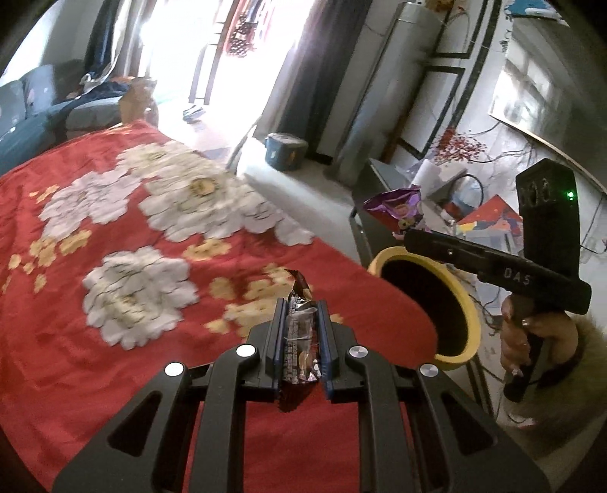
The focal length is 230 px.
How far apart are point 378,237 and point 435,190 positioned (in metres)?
0.439

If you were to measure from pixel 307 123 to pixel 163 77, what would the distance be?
5.513 feet

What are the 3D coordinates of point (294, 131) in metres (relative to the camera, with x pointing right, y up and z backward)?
(-0.062, 1.014, -1.834)

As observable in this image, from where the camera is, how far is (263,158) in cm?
186.9

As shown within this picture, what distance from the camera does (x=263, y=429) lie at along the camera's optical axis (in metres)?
0.119

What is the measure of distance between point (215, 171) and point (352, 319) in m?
0.275

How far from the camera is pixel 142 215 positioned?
0.719 feet

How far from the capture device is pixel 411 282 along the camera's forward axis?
0.489m

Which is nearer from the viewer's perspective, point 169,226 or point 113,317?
point 113,317

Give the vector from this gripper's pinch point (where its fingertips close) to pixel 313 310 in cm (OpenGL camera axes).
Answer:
(0.6, 0.5, 2.3)

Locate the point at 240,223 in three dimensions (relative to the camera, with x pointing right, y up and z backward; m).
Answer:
(-0.071, 0.030, -0.263)

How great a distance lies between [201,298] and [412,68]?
6.615 feet

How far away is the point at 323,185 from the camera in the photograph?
179.1cm

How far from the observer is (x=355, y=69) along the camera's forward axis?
148.8cm

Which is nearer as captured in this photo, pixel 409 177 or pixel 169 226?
pixel 169 226

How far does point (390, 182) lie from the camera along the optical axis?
1066mm

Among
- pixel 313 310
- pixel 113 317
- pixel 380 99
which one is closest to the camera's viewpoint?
pixel 313 310

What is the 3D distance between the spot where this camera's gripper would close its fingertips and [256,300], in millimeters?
76

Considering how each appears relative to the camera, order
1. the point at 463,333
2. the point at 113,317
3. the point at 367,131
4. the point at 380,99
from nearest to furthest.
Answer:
1. the point at 113,317
2. the point at 463,333
3. the point at 380,99
4. the point at 367,131

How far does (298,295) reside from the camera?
0.119m

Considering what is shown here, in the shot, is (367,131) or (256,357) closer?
(256,357)

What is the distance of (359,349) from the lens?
7.9 cm

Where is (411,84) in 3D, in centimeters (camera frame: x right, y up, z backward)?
(86.4, 130.1, -135.1)

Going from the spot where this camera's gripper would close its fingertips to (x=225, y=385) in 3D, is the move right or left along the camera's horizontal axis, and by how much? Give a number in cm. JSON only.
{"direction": "left", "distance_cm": 2.3}

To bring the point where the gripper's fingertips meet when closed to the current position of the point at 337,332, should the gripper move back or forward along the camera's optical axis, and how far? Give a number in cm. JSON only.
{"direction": "back", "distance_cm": 3.6}

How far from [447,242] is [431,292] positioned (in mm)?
400

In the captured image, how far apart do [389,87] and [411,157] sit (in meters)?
0.566
